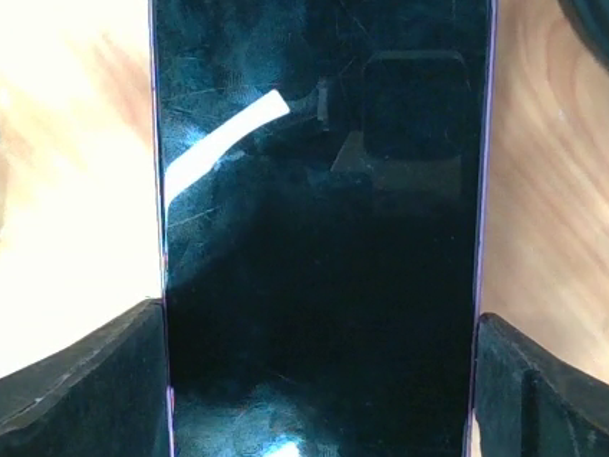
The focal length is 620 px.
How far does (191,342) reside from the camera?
5.57 inches

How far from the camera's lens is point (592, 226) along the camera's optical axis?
14.6 cm

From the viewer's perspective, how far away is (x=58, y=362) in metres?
0.108

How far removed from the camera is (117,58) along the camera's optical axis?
149mm

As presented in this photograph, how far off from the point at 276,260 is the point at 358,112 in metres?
0.036

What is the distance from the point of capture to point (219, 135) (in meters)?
0.130

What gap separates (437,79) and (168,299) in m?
0.075

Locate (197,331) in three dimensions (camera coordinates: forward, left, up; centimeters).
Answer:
(14.1, 2.4, -2.3)

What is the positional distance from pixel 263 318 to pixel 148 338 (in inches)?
0.98

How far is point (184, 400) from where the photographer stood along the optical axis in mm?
145

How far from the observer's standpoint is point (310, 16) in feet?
0.401

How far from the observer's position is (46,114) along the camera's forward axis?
0.513 feet

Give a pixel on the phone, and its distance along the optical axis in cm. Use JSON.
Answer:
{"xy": [318, 118], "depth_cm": 12.7}

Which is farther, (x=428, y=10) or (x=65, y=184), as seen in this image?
(x=65, y=184)

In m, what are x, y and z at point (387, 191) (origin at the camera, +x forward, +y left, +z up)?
(0.128, -0.017, 0.008)

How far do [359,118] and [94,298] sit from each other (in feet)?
0.306

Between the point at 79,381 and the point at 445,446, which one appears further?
the point at 445,446
